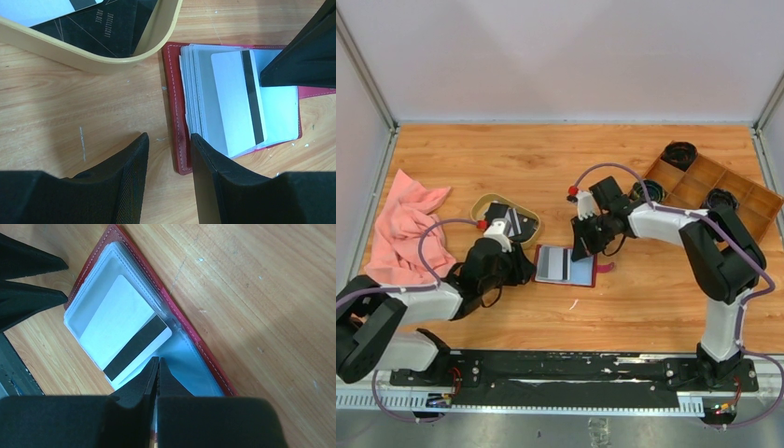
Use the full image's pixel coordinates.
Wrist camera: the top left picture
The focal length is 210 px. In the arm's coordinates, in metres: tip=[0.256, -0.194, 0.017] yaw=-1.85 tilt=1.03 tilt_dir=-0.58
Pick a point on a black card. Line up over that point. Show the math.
Black card: at (102, 29)
Where the gripper would land: (162, 136)
Error right in the picture: about -0.051 m
Error up in the picture: about 0.065 m
Picture right, in the arm's axes = (cos(yaw), sin(yaw)) = (cos(-1.85), sin(-1.85)) = (-0.276, -0.961)
Picture up, in the arm's axes = (-sin(yaw), cos(yaw)) = (0.961, -0.276)
Move = error right * picture right + error up * picture up = -0.051 * (-0.276, -0.961) + 0.065 * (0.961, -0.276) = (0.077, 0.031) m
New position = tip + move = (0.256, -0.194) + (0.077, 0.031) = (0.333, -0.163) m
Distance to move = sqrt(0.077^2 + 0.031^2) = 0.083 m
Already lined up (within 0.02 m)? 0.083 >= 0.02, so no
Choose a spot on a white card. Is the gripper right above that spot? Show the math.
White card: at (233, 105)
Where the gripper would land: (162, 136)
Error right in the picture: about 0.058 m
Error up in the picture: about 0.027 m
Picture right, in the arm's axes = (cos(yaw), sin(yaw)) = (cos(-1.85), sin(-1.85)) = (-0.276, -0.961)
Picture up, in the arm's axes = (-sin(yaw), cos(yaw)) = (0.961, -0.276)
Move = error right * picture right + error up * picture up = 0.058 * (-0.276, -0.961) + 0.027 * (0.961, -0.276) = (0.010, -0.063) m
New position = tip + move = (0.256, -0.194) + (0.010, -0.063) = (0.266, -0.257) m
Distance to move = sqrt(0.010^2 + (-0.063)^2) = 0.064 m
Lined up (within 0.02 m)? 0.064 >= 0.02, so no
